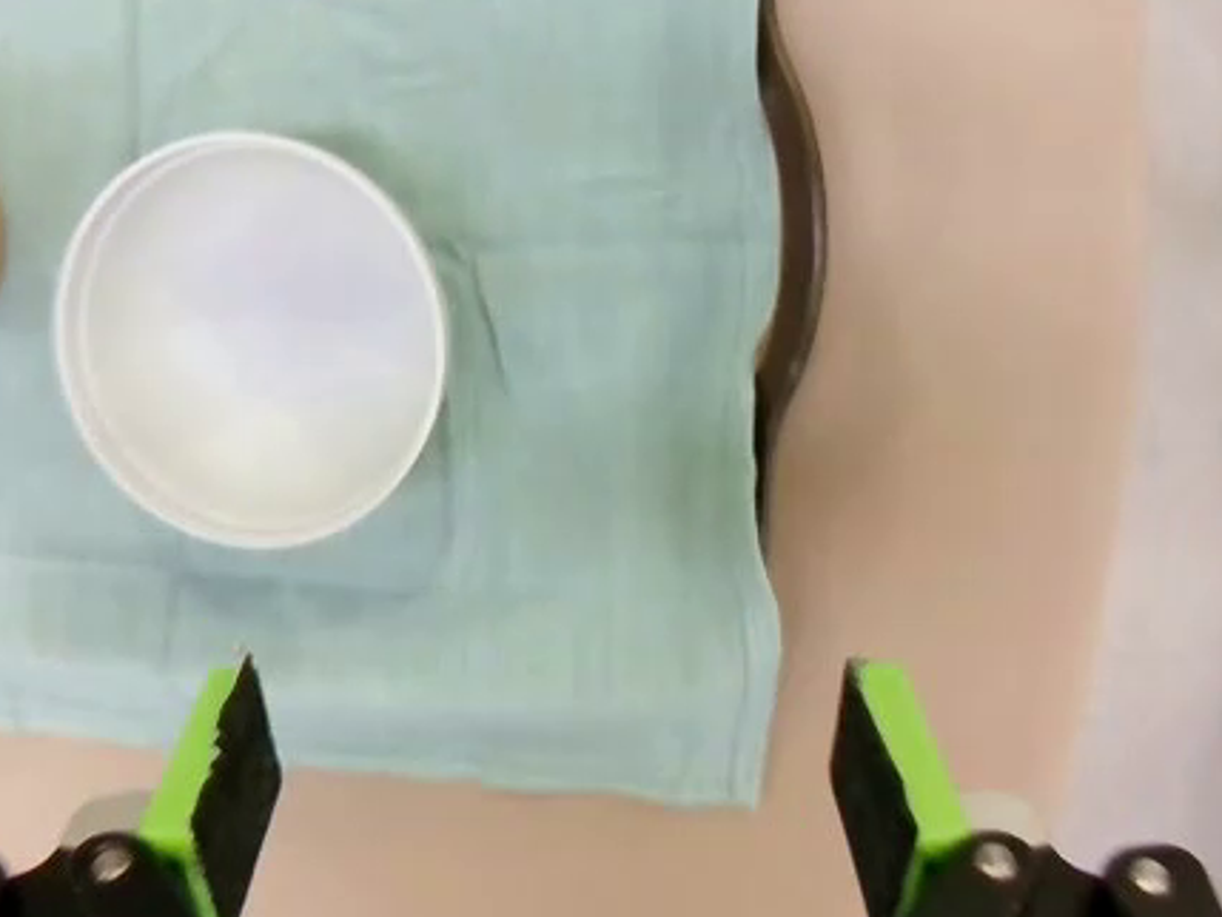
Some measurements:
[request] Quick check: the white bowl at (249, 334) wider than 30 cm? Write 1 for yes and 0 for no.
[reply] 0
